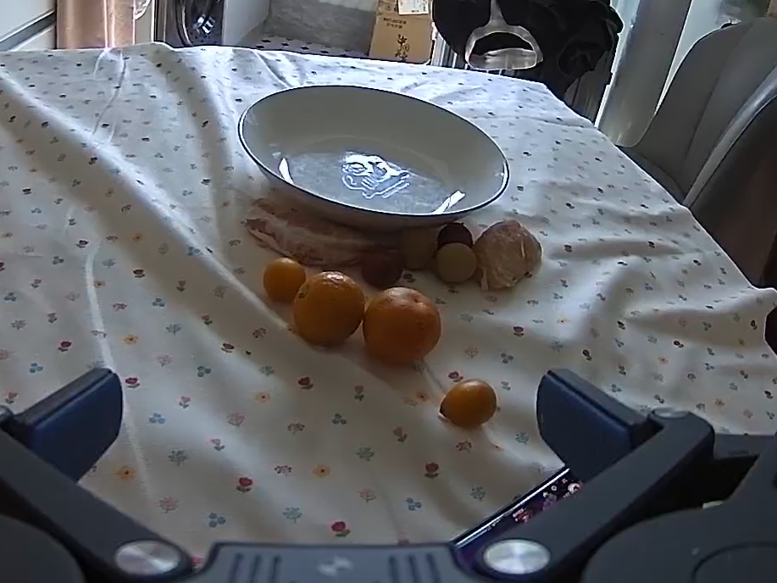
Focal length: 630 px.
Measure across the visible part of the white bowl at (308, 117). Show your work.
Physical span ≈ 20.4 cm
Opposite edges: (238, 136), (508, 181)
Apparent span = sqrt((508 - 238)^2 + (181 - 136)^2) = 274 px
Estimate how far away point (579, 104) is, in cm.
149.8
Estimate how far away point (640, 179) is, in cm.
59.1
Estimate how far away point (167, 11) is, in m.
1.824
